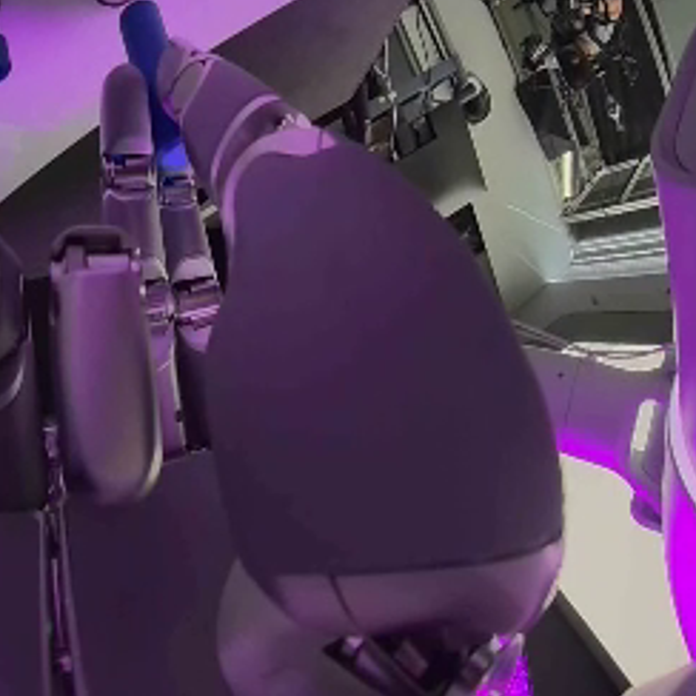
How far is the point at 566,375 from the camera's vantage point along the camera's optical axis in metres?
0.423

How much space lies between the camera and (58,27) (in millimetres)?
87

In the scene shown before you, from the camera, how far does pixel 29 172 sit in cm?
17.3

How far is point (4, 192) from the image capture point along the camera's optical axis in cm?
16.8

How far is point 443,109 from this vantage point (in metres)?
1.392

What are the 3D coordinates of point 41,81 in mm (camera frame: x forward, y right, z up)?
(106, -125, 83)

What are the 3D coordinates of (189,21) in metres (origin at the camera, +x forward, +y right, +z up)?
(0.142, -0.072, 0.123)

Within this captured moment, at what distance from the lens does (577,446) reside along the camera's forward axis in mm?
422

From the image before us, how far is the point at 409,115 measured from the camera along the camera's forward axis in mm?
1403

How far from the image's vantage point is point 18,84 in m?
0.097

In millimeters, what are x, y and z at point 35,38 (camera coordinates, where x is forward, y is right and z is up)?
(83, -106, 82)

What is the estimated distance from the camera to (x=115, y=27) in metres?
0.109
